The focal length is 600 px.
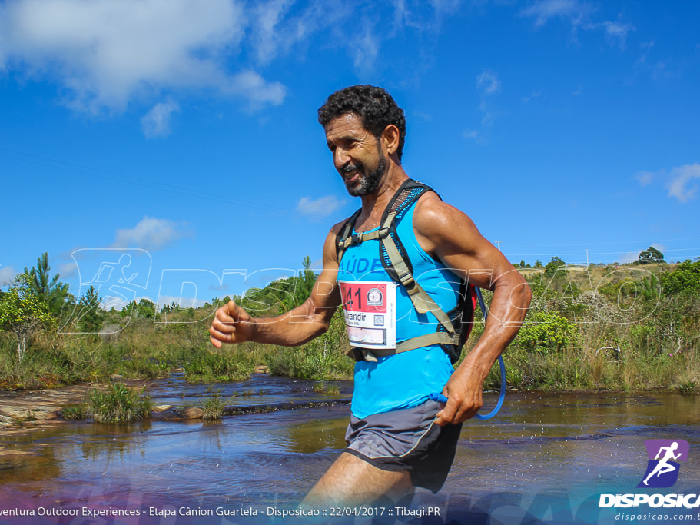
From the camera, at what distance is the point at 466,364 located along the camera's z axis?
207 centimetres

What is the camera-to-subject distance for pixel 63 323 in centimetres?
1328

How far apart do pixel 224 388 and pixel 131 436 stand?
16.1ft

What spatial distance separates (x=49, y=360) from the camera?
11.7 m

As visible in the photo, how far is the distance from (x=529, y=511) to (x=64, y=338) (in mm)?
11366

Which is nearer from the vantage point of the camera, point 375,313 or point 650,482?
point 375,313

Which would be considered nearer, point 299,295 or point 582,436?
point 582,436

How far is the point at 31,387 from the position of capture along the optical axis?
34.5 ft

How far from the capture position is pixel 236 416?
8369mm

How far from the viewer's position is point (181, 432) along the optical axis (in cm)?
707

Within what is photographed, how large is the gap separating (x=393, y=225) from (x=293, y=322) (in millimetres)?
885

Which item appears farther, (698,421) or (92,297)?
(92,297)

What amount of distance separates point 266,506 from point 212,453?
194 centimetres

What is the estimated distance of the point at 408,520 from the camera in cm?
255

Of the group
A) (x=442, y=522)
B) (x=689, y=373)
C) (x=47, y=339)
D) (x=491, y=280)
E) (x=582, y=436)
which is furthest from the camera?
(x=47, y=339)

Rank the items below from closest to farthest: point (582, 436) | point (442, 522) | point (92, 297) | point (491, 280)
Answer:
point (491, 280) < point (442, 522) < point (582, 436) < point (92, 297)

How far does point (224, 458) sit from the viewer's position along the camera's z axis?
5667 millimetres

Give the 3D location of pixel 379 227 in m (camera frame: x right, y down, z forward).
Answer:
(0.12, -0.14, 2.37)

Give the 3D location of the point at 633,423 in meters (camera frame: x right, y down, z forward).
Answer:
(3.34, 1.90, 7.05)

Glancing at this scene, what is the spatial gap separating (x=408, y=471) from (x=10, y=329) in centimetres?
1159

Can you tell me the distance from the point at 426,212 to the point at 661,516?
2852 millimetres

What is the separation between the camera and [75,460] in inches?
218

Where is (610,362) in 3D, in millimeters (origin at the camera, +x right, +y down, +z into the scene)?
(4661, 1786, 10707)
